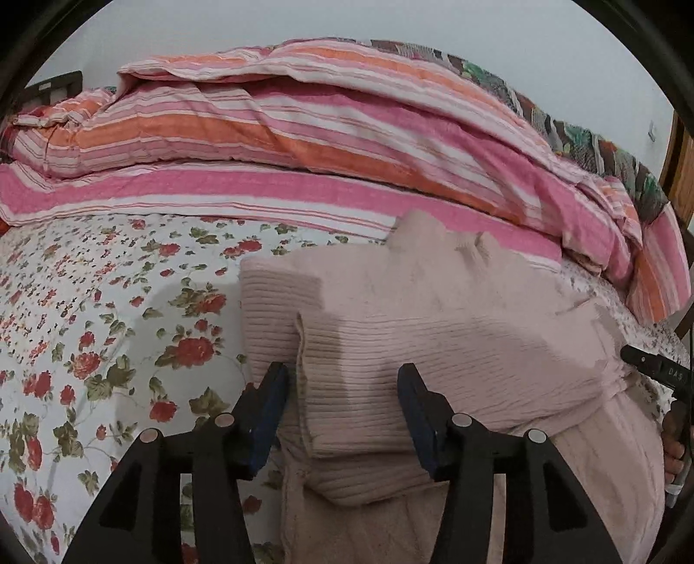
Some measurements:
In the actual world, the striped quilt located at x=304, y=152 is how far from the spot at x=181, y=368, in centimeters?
26.8 centimeters
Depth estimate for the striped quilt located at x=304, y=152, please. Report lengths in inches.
11.0 inches
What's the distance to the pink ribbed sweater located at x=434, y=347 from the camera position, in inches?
5.4 inches
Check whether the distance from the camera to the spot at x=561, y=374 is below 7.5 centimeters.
No
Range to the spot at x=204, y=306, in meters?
0.153 meters
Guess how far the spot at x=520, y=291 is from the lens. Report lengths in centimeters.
22.7 centimeters
